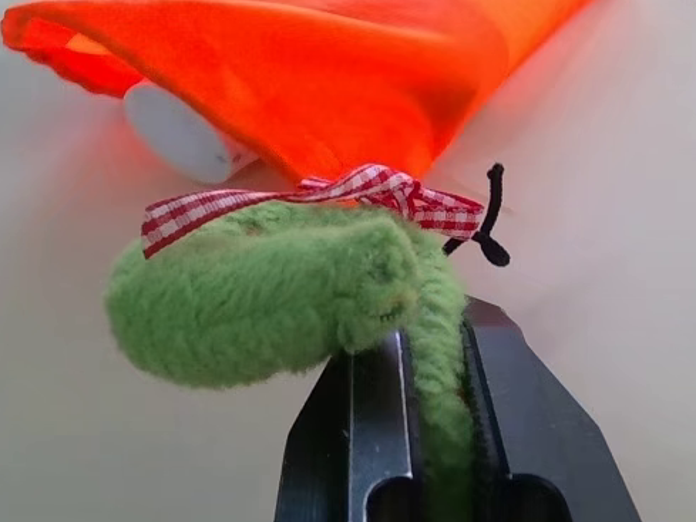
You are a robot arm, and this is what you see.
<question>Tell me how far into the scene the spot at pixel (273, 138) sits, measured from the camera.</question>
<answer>0.15 m</answer>
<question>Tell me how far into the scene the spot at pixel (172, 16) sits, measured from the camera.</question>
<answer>0.15 m</answer>
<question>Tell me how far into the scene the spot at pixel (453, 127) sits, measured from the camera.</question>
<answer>0.17 m</answer>
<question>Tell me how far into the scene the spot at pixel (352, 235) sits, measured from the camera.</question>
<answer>0.07 m</answer>
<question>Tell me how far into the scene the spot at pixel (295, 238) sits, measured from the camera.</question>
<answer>0.07 m</answer>
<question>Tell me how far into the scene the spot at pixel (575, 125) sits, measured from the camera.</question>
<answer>0.19 m</answer>
